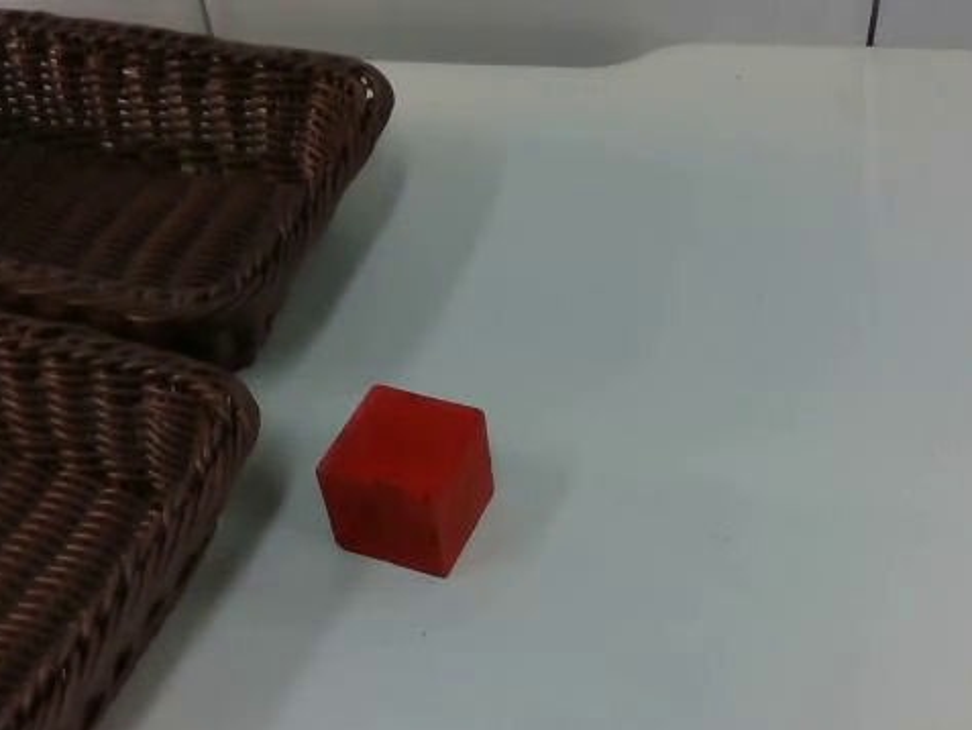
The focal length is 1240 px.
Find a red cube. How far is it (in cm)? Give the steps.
Position in the image: (406, 484)
Endpoints: (382, 560), (428, 399)
Apparent size = √((428 − 382)² + (560 − 399)²) = 167 px
True size ≈ 6.6 cm
Depth = focal length × true size / apparent size = 1240 × 6.6 / 167 = 49.0 cm
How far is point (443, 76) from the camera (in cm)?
71.9
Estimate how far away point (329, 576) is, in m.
0.491
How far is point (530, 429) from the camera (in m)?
0.537
